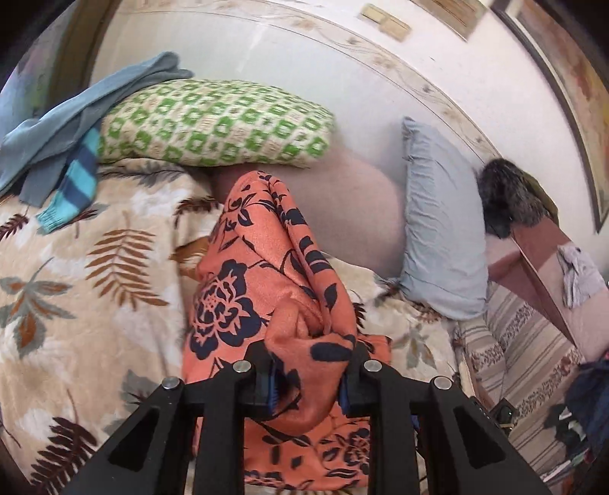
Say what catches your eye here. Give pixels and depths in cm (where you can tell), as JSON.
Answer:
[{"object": "pale blue pillow", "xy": [438, 221], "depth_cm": 50.5}, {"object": "leaf-patterned bedspread", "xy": [76, 274]}, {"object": "striped sleeve", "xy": [81, 173]}]

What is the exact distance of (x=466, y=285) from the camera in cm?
53.7

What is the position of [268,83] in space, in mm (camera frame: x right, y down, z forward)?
(-117, -598, 608)

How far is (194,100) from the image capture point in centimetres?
36.6

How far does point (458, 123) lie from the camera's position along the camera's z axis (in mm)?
620

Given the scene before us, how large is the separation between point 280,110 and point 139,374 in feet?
1.709

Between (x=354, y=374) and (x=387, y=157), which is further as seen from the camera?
(x=387, y=157)

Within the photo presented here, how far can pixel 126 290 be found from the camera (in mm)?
253

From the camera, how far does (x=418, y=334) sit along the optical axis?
18.99 inches

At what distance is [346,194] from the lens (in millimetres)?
552

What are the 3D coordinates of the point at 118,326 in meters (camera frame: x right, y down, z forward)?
(-0.232, 0.080, 0.216)

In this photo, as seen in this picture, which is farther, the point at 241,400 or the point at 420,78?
the point at 420,78

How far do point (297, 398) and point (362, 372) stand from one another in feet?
0.083

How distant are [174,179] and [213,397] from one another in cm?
45.8

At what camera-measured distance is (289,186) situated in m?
0.516

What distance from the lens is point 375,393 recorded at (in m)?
0.067

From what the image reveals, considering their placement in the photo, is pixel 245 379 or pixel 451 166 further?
pixel 451 166

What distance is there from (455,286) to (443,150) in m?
0.412
